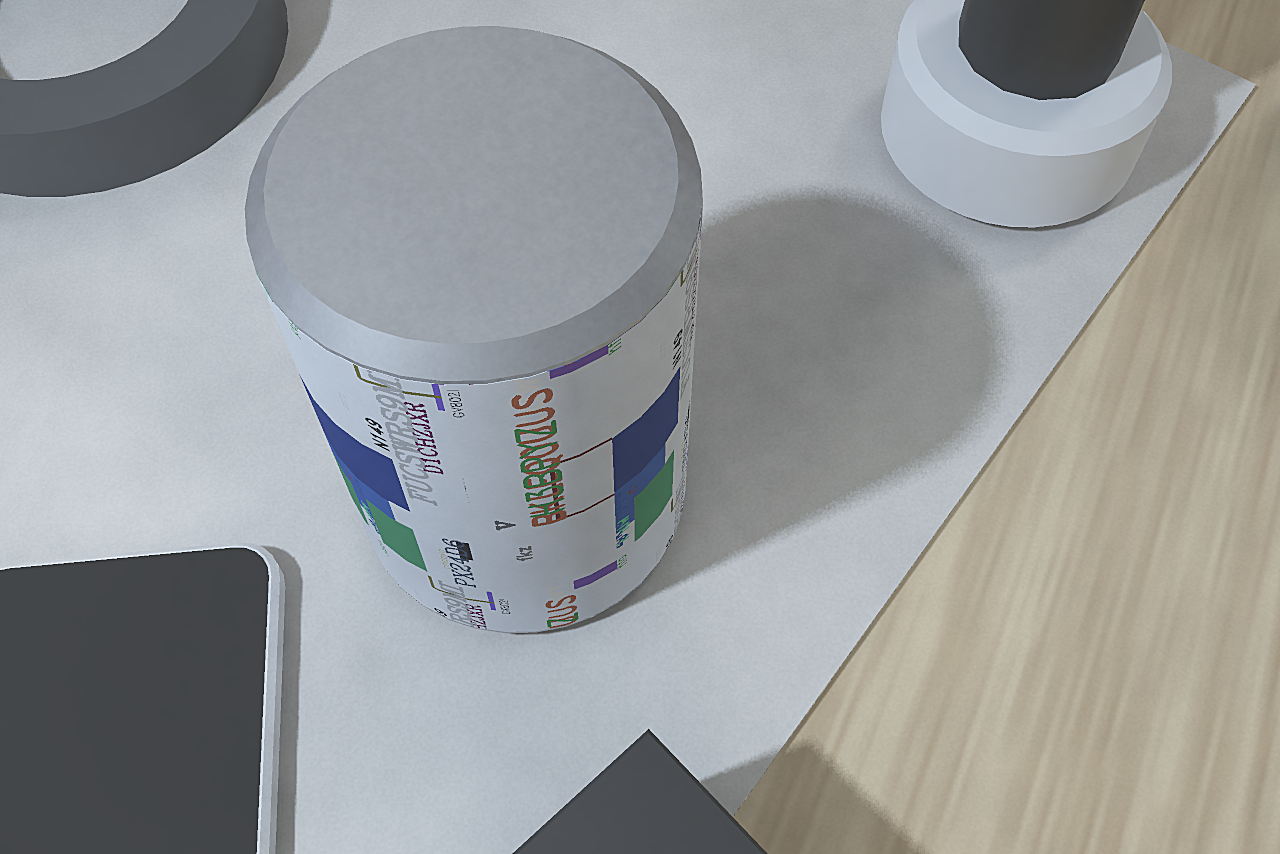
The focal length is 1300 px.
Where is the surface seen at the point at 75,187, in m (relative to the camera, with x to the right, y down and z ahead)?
(-0.150, -0.064, 0.345)

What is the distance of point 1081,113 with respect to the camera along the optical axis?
1.031 ft

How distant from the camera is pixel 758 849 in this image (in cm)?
21.3

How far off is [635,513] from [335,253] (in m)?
0.083

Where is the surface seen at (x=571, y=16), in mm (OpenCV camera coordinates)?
(-20, -121, 381)

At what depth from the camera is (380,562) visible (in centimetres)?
29.3

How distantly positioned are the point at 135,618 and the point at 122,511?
1.29 inches

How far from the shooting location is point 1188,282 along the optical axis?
0.335 m

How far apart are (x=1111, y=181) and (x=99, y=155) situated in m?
0.261

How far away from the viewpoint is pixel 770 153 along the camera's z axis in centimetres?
35.4

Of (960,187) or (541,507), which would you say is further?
(960,187)

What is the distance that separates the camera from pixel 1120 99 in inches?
12.46

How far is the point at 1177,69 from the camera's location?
1.213ft

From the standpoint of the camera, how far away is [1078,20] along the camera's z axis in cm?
29.5

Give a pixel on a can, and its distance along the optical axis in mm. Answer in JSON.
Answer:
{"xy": [492, 313], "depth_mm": 193}

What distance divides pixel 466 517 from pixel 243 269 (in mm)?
137

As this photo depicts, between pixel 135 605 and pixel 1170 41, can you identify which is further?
pixel 1170 41

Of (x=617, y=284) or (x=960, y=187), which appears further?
(x=960, y=187)
